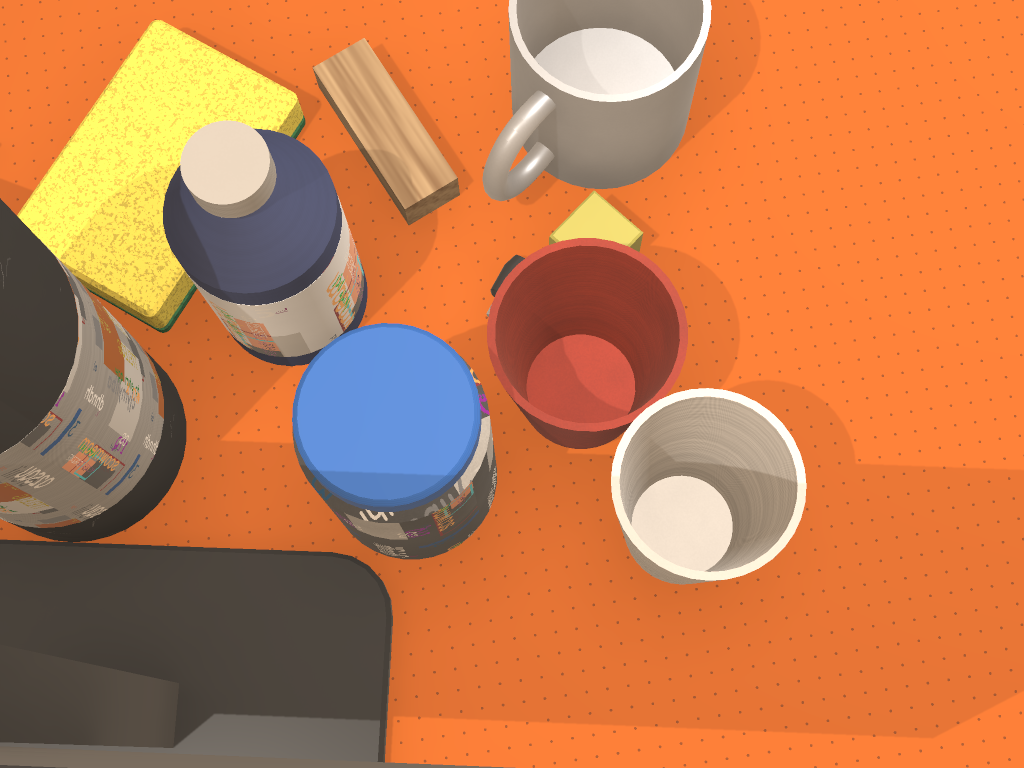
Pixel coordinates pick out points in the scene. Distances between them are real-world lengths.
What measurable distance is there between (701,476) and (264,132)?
222 mm

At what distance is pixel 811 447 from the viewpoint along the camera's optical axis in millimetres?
630

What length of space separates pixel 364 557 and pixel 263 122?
18.7 cm

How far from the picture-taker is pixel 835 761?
0.600 metres

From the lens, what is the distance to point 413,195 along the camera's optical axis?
0.638 metres

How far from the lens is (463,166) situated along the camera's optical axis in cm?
66.3

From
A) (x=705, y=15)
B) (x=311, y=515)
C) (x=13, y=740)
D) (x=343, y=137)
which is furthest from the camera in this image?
(x=343, y=137)

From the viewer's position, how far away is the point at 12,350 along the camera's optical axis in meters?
0.434

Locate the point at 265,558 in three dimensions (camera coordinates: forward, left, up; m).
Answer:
(0.613, 0.099, -0.070)

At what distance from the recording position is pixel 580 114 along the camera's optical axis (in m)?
0.587

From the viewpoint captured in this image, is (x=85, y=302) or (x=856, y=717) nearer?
(x=85, y=302)

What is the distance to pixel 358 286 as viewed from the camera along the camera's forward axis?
0.619 m

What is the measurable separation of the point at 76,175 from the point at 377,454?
8.60 inches

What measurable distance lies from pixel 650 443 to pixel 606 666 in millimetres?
104

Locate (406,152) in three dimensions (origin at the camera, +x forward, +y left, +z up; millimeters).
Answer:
(643, 45, 98)

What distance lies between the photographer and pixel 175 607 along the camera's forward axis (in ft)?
1.996

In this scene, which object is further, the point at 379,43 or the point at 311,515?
the point at 379,43
